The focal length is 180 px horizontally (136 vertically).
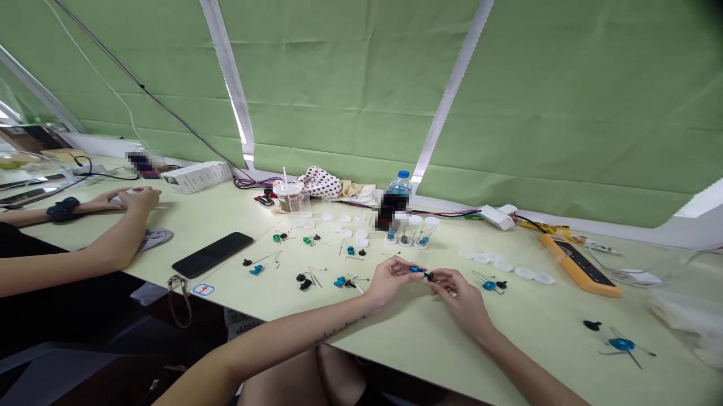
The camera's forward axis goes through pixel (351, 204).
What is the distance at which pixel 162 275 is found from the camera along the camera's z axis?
0.388 metres

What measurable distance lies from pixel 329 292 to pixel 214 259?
30.4 centimetres

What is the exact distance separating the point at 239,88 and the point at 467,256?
1071 mm

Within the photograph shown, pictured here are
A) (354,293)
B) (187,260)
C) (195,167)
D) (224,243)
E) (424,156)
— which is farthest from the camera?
(195,167)

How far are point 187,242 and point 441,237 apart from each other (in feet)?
2.385

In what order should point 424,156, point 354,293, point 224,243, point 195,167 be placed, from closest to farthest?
point 354,293 < point 224,243 < point 424,156 < point 195,167

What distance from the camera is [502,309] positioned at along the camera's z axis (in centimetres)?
35.1

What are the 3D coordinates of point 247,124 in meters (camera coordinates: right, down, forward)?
(-0.448, -0.456, 0.771)

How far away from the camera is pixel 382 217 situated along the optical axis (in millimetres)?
532

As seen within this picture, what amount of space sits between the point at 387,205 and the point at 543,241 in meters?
0.511

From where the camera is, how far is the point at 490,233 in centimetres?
58.6

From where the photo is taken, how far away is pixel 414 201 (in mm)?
702

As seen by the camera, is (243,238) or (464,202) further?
(464,202)

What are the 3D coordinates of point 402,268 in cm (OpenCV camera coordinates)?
(10.7, 17.8, 37.3)

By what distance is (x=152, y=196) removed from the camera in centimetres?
59.2

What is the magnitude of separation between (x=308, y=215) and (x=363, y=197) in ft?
0.784

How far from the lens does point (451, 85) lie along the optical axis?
1.573 feet

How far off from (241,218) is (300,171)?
0.350 m

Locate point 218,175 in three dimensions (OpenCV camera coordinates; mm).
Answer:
(-632, -182, 852)

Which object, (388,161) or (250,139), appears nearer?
(388,161)

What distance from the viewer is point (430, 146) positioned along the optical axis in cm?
59.4

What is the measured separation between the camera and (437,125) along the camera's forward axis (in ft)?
1.820
